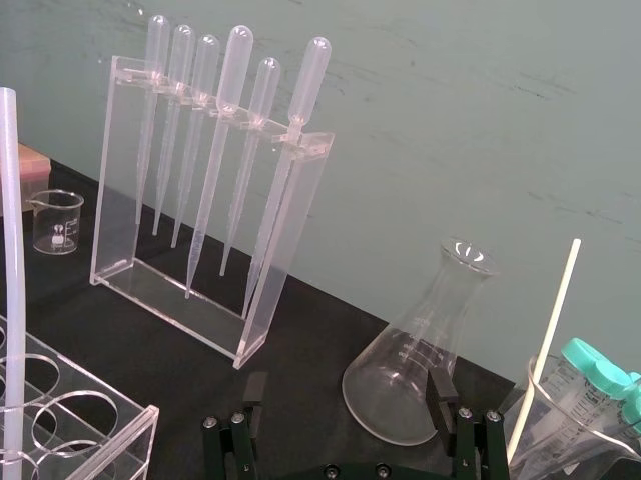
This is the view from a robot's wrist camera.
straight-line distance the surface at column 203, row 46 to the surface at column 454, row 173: 46cm
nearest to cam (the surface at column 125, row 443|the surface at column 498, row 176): The surface at column 125, row 443
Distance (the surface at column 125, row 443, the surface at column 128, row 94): 23cm
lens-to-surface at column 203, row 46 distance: 25cm
